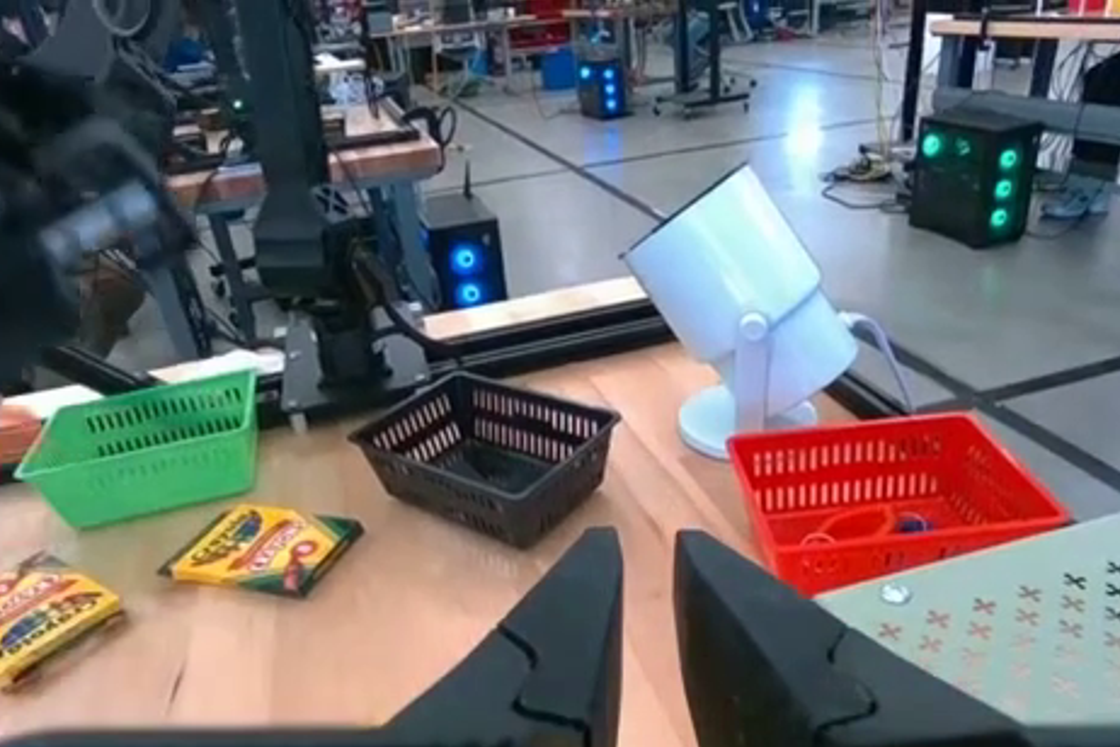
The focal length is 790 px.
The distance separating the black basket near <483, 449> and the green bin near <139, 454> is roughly 23.8 centimetres.
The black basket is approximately 16.5 centimetres in width.
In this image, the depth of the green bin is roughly 54.0 centimetres.
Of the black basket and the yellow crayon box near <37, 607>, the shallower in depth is the yellow crayon box.
